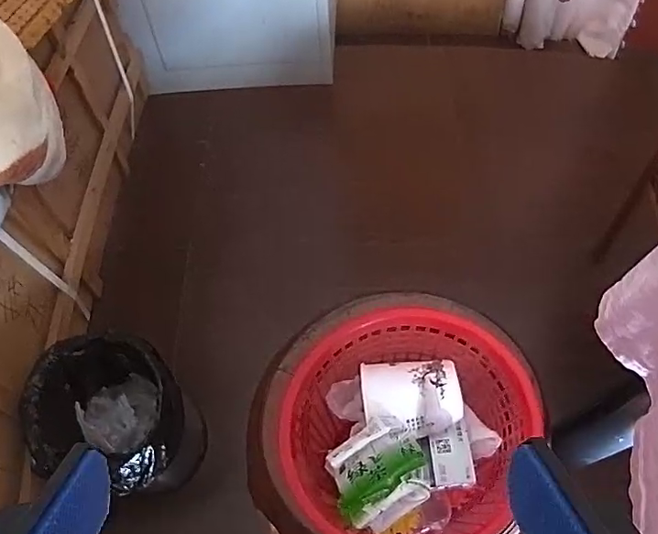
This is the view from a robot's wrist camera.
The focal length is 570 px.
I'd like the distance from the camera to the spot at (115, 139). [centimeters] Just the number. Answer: 116.2
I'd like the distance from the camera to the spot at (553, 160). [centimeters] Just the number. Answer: 129.6
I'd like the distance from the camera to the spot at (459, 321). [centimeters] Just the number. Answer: 45.8
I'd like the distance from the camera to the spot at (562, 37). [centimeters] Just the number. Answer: 164.0
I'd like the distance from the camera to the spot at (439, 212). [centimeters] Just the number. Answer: 121.7
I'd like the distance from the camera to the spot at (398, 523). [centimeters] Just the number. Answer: 42.6
